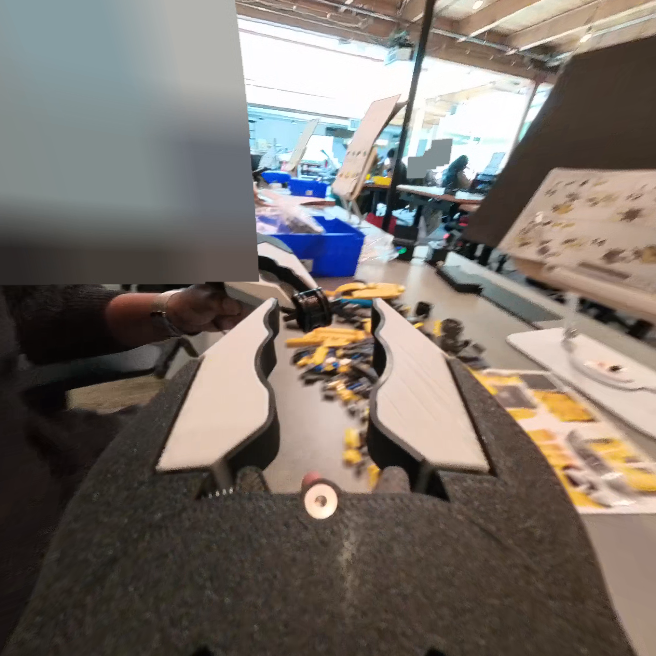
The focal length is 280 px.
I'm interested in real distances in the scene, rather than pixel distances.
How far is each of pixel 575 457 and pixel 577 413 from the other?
81mm

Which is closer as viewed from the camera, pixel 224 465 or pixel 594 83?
pixel 224 465

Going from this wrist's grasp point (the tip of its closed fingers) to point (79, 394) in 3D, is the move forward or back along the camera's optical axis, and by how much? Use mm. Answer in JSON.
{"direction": "forward", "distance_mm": 1022}

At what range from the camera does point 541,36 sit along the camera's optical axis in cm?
462.3

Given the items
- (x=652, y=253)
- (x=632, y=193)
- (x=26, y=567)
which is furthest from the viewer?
(x=632, y=193)

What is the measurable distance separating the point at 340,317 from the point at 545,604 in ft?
1.455

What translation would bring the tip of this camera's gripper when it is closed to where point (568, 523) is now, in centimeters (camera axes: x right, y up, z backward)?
(4.6, -5.2, 10.0)

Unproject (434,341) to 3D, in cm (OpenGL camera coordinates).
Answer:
(16.8, -2.1, -43.4)

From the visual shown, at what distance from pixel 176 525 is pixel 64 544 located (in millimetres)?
21

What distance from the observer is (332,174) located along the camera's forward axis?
3977 mm

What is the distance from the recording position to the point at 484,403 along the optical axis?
78mm

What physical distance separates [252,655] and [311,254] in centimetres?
60.7

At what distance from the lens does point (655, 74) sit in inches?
12.98

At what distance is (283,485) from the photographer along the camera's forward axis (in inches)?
9.29

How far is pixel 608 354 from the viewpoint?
1.487 ft

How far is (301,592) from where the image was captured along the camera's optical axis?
41mm

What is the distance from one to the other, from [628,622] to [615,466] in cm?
14.6

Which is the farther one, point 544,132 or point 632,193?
point 544,132

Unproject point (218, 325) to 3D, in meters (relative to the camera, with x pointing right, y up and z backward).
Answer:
(-0.115, 0.002, -0.289)

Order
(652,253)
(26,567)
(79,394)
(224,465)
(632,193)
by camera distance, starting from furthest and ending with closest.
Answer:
(79,394) → (632,193) → (652,253) → (26,567) → (224,465)

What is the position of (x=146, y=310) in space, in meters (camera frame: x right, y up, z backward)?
(-0.210, 0.020, -0.319)

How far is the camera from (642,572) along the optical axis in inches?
8.02

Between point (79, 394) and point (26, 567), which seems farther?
point (79, 394)

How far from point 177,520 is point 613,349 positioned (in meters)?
0.677

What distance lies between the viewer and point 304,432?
28.4cm

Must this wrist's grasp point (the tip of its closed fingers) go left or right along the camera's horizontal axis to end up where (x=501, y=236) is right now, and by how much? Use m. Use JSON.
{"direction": "right", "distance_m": 0.276}

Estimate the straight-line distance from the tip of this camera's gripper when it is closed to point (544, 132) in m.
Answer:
0.511
